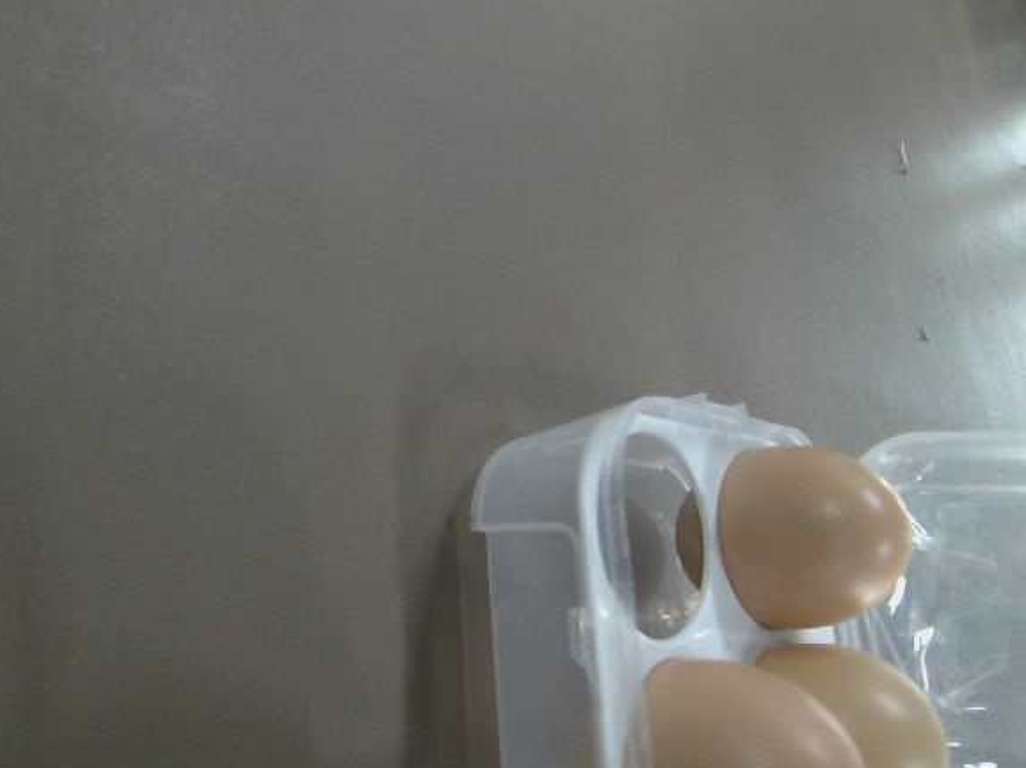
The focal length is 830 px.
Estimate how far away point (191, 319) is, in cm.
15.5
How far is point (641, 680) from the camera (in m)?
0.154
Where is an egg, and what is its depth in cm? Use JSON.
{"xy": [751, 760], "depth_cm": 14.1}
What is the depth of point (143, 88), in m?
0.159
